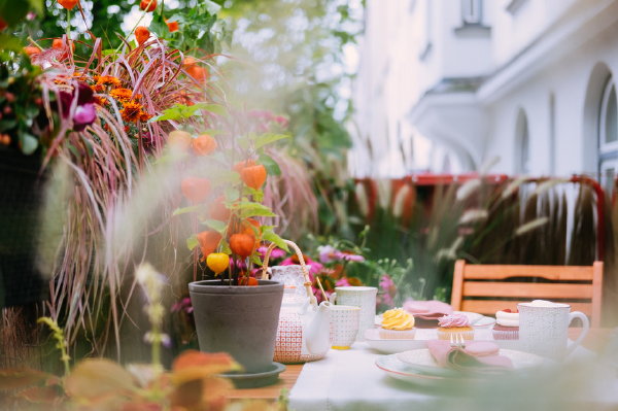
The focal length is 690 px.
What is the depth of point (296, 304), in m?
1.185
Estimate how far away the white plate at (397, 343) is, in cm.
126.8
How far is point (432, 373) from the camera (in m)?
1.057
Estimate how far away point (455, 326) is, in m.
1.285
